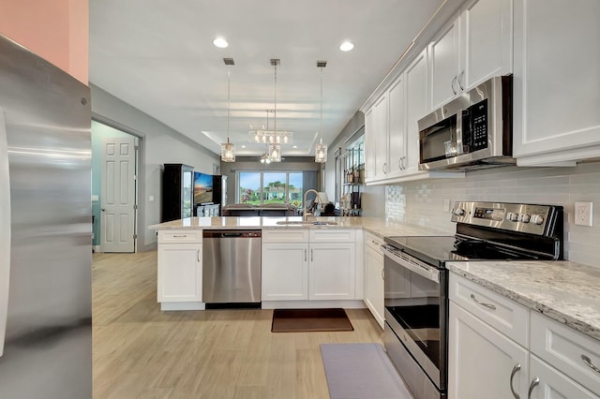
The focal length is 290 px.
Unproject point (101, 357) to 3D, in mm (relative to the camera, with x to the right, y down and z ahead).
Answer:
(-1465, 1167, 2121)

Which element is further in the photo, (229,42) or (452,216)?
(229,42)

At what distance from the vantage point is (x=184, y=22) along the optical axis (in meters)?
2.54

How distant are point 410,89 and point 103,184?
5950 millimetres

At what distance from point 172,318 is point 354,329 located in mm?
1741

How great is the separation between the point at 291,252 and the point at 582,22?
252 cm

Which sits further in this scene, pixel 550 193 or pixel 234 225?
pixel 234 225

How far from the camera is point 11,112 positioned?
29.9 inches

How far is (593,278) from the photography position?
1095 mm

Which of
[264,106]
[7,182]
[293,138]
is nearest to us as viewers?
[7,182]

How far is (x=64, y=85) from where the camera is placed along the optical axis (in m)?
0.96

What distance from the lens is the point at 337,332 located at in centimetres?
254

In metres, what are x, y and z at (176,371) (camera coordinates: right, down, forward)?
(-0.85, 1.18, 1.98)

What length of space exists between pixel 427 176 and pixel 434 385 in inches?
54.3

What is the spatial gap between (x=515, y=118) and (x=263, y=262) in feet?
7.74

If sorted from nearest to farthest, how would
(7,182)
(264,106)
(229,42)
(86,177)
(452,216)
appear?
(7,182) < (86,177) < (452,216) < (229,42) < (264,106)

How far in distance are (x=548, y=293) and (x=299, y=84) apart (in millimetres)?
3727

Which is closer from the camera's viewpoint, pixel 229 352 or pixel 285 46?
pixel 229 352

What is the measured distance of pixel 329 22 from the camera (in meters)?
2.56

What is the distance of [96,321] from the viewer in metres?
2.69

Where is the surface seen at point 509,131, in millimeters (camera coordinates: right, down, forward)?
(1004, -326, 1376)

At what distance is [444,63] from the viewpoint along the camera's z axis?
1.94 m

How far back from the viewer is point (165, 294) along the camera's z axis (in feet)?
9.43
